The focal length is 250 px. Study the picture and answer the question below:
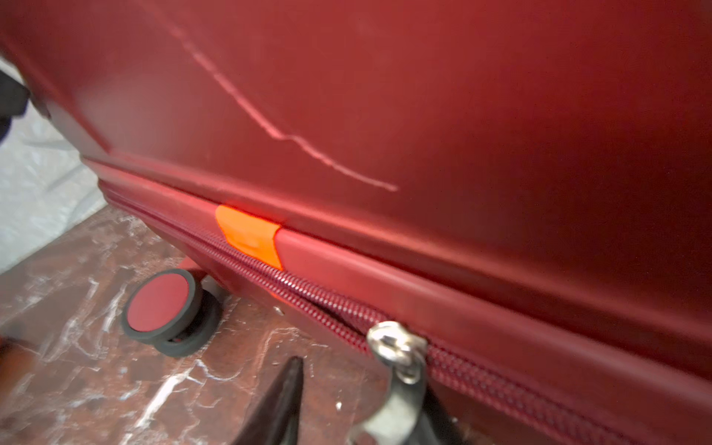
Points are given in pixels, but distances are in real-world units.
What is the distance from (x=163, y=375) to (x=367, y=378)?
17.0cm

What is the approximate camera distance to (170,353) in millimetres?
205

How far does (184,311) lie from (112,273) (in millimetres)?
205

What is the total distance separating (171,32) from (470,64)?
0.058m

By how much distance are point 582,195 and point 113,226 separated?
0.527 meters

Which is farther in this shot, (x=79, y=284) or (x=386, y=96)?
(x=79, y=284)

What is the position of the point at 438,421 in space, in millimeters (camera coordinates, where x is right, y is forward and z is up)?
(22, 61, -45)

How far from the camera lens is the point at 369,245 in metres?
0.062

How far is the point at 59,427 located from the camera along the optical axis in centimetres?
19.4

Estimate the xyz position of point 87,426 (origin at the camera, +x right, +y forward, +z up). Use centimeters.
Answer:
(-19.9, 19.0, -14.4)

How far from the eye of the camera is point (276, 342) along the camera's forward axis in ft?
0.672

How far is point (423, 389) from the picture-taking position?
0.065 m

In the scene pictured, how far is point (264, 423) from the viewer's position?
60mm

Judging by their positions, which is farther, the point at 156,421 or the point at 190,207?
the point at 156,421

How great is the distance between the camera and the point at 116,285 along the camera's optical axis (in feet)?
0.958

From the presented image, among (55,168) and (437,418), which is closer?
(437,418)

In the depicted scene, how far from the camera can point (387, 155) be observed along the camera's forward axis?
4.5 centimetres

